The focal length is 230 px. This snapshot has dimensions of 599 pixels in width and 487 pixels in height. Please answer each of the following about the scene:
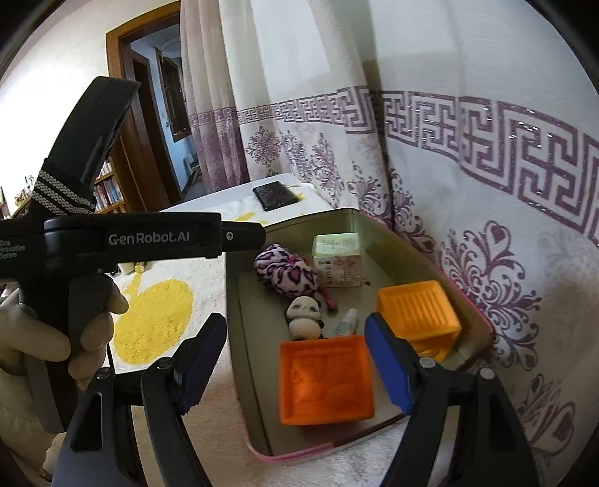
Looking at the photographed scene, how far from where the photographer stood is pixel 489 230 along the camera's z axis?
102 millimetres

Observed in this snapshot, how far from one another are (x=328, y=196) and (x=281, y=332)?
0.31 metres

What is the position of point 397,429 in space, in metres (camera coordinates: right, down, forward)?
(0.077, 0.129, 0.122)

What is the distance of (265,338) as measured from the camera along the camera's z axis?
0.22 meters

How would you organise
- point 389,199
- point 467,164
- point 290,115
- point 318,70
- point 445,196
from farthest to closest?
point 290,115 > point 318,70 > point 389,199 > point 445,196 > point 467,164

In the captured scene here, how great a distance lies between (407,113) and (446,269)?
0.452ft

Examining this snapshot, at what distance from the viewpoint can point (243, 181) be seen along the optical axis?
0.80m

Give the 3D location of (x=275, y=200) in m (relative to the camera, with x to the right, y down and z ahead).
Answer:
(-0.042, -0.122, 0.496)

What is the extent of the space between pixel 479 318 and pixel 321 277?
169 mm

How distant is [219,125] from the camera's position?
0.69 meters

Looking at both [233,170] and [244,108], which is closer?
[244,108]

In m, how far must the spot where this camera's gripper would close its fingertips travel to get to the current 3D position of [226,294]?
0.09

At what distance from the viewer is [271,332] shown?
0.730 ft

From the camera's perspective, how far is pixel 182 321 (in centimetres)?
25.1

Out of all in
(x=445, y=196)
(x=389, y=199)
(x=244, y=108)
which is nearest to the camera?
(x=445, y=196)

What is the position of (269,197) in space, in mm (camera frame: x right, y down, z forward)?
(-59, -133, 515)

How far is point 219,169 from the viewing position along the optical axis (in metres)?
0.80

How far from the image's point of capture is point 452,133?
120 millimetres

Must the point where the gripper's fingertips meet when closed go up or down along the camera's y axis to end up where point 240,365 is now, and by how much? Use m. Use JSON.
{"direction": "down", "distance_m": 0.047}

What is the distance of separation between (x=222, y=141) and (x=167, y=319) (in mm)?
683

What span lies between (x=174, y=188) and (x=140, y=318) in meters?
2.85

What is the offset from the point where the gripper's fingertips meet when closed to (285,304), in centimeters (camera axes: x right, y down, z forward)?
(-1.2, 1.8, 12.1)

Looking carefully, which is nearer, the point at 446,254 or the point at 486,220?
the point at 486,220

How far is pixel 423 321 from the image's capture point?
139mm

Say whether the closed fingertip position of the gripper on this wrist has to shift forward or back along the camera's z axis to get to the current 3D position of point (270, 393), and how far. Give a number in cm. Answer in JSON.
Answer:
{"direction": "forward", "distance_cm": 3.9}

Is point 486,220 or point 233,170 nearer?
point 486,220

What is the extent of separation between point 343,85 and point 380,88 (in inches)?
1.49
